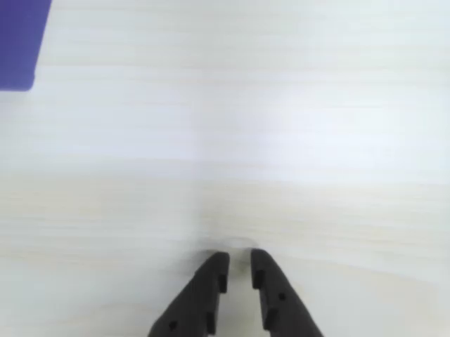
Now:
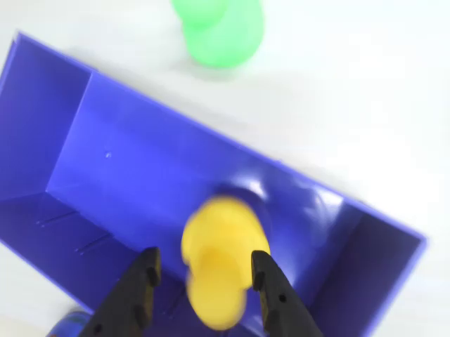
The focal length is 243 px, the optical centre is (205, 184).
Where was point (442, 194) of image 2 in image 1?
out of view
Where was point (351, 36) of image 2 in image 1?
out of view
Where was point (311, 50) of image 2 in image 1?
out of view
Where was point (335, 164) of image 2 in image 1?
out of view
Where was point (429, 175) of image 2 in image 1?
out of view
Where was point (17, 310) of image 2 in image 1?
out of view
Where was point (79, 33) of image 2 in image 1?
out of view
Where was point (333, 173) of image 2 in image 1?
out of view
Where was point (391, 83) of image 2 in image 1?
out of view
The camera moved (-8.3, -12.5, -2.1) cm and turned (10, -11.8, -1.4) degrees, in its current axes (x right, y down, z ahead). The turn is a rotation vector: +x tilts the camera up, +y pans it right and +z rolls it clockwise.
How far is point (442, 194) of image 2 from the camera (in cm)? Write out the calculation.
In image 1: out of view, so can't triangulate
Depth by eye ~ 14.3 cm
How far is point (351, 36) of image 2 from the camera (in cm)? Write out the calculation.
In image 1: out of view, so can't triangulate
Depth by eye ~ 16.2 cm
